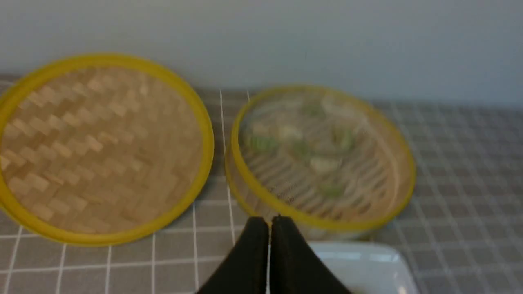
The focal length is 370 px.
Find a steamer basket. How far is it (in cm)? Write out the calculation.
Location: (367, 183)
Edge pixels: (232, 127), (409, 200)
Apparent size = sqrt((409 - 232)^2 + (200 - 127)^2) = 191 px
Physical size: about 25.0 cm
Distance from the camera = focal length * physical size / apparent size = 370 * 25.0 / 191 = 48.4 cm
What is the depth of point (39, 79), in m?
0.449
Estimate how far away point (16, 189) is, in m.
0.411
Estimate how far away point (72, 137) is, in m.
0.450
